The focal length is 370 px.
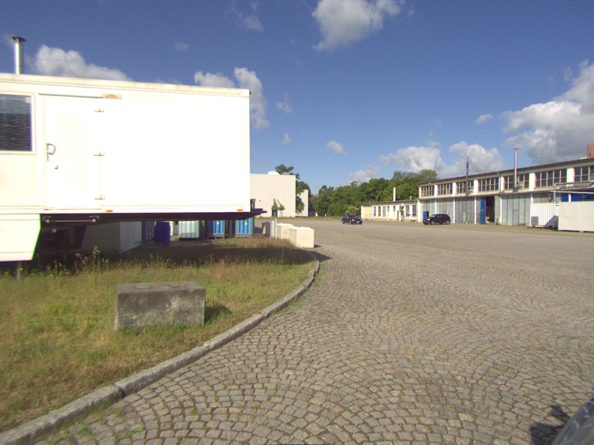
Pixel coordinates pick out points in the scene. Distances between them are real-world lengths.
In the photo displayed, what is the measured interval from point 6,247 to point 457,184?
205ft

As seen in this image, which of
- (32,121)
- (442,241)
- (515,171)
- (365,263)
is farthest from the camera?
(515,171)

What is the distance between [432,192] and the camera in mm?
66552

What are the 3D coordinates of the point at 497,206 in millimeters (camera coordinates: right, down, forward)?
(27904, -2090, 50907)

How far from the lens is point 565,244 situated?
1701 cm

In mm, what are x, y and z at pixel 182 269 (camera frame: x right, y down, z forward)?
(-2407, 939, 7765)

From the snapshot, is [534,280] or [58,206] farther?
[534,280]

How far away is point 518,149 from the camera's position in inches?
1858

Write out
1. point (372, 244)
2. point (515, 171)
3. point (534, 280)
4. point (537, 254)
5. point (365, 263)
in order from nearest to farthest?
point (534, 280), point (365, 263), point (537, 254), point (372, 244), point (515, 171)

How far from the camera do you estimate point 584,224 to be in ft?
107

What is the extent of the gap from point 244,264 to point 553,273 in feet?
26.3

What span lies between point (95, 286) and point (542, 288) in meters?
8.55

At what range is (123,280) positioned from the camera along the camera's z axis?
21.1 ft

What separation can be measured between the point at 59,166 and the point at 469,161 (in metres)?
58.4

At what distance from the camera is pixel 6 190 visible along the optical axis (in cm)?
672

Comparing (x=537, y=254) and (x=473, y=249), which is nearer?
(x=537, y=254)

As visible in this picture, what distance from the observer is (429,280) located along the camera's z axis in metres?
8.15

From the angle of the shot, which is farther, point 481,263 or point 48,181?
point 481,263

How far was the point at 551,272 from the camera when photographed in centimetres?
979

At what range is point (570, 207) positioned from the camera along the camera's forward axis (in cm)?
3379

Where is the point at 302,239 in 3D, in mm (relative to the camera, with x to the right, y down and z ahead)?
(252, 689, 16144)

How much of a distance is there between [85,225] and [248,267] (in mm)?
4341

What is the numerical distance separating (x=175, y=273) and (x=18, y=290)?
8.58 feet
